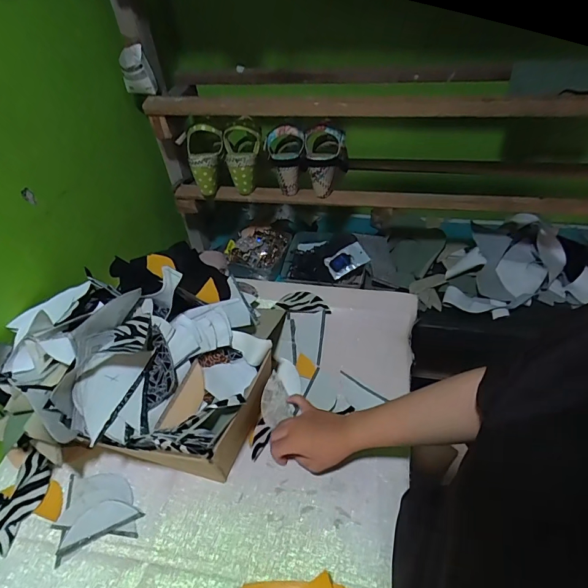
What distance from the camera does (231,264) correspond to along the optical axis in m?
0.970

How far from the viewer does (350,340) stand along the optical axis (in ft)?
2.356

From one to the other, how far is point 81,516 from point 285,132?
0.713m

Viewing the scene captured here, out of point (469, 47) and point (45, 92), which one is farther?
point (45, 92)

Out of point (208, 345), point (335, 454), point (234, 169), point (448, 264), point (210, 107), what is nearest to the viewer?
point (335, 454)

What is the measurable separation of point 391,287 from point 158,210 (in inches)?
23.42

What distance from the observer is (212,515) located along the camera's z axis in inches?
21.21

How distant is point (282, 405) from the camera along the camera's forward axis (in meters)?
0.602

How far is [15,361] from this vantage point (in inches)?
21.98

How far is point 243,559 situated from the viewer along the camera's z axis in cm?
50.1

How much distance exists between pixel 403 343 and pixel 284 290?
0.263 meters

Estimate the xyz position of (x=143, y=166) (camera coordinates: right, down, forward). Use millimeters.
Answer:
(-332, -282, 874)

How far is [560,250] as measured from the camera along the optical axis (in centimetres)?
93.8

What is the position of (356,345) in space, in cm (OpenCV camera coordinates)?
(11.4, 9.4, 71.4)

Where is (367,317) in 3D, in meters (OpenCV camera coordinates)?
(0.138, 0.045, 0.743)

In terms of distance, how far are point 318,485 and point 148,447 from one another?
0.784 ft

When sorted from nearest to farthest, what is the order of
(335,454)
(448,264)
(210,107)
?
(335,454) < (210,107) < (448,264)

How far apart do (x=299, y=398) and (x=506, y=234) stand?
64.9 cm

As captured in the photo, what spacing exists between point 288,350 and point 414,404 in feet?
0.961

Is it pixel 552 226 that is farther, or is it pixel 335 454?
pixel 552 226

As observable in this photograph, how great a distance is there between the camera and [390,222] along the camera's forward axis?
1.110 meters

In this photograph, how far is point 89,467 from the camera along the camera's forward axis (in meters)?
0.584

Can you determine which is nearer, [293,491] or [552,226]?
[293,491]
